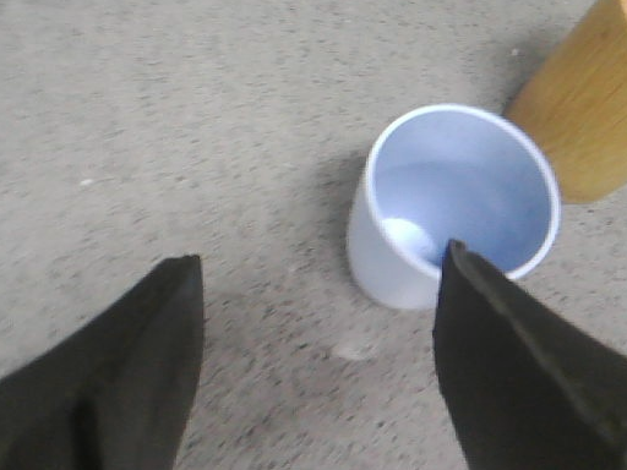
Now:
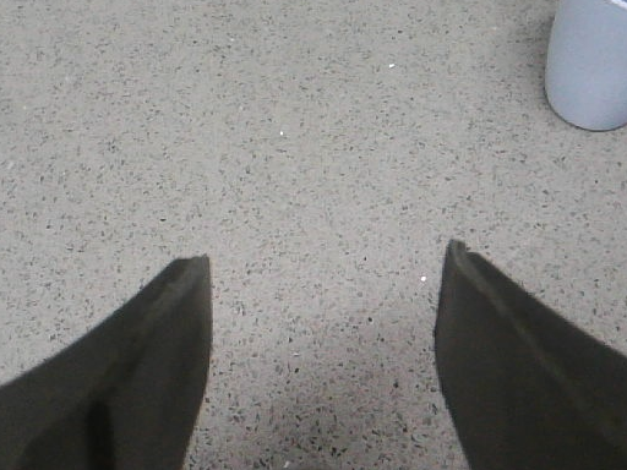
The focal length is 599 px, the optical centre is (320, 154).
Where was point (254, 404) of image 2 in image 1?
out of view
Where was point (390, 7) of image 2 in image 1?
[165, 143]
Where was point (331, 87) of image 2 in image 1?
[86, 273]
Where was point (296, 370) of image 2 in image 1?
out of view
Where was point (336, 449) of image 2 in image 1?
out of view
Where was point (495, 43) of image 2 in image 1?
[291, 193]
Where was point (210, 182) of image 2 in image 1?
out of view
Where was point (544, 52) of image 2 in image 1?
[345, 202]
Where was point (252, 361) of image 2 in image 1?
out of view
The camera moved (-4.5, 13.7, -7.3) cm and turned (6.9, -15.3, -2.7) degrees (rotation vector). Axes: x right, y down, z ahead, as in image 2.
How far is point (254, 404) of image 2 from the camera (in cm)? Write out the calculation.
In image 1: out of view, so can't triangulate
Estimated depth ≈ 28.5 cm
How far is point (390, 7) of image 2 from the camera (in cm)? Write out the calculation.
In image 1: (165, 143)
Lens distortion: small
Corrected for the turn = (165, 143) rotated by (-6.9, 15.3, 2.7) degrees = (327, 212)
Shift in y = 212 - 7 = 205 px
Pixels from centre = 212 - 154 = 58 px
Depth = (focal length · move down - pixels from centre · move ahead) / shift = (599 · 13.7 - 58 · (-7.3)) / 205 = (8206.3 - (-423.4)) / 205 = 8629.7 / 205 = 42.1 cm
